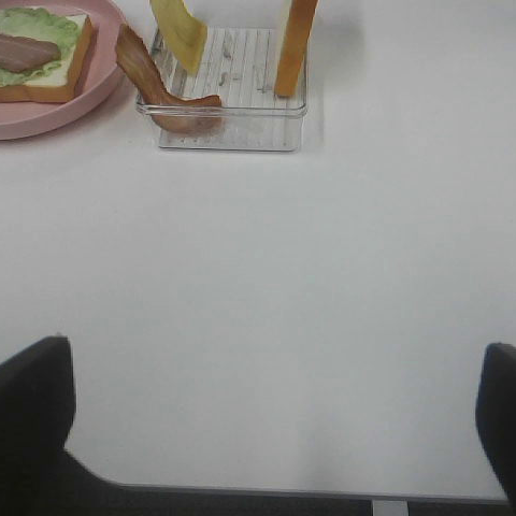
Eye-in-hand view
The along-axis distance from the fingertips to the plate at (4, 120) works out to 372 millimetres.
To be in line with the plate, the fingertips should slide 228 millimetres left.
